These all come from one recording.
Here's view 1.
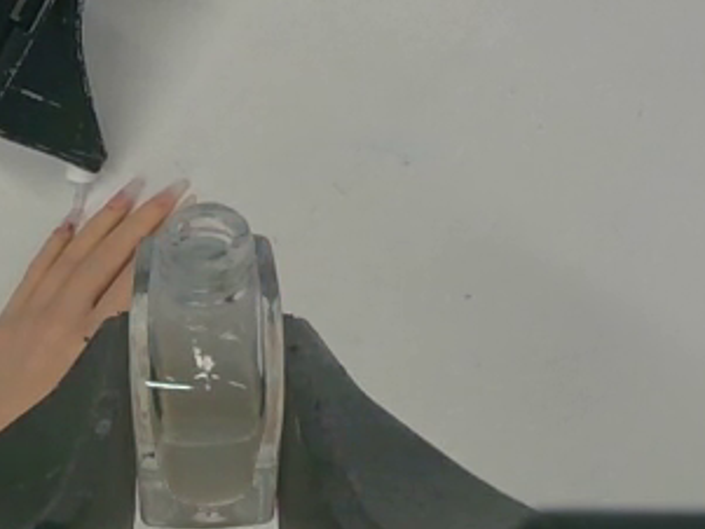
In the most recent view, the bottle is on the left.
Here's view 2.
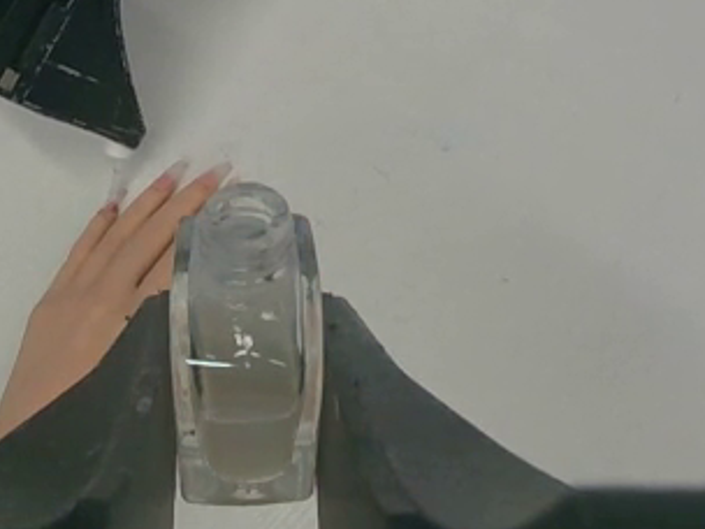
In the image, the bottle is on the left.
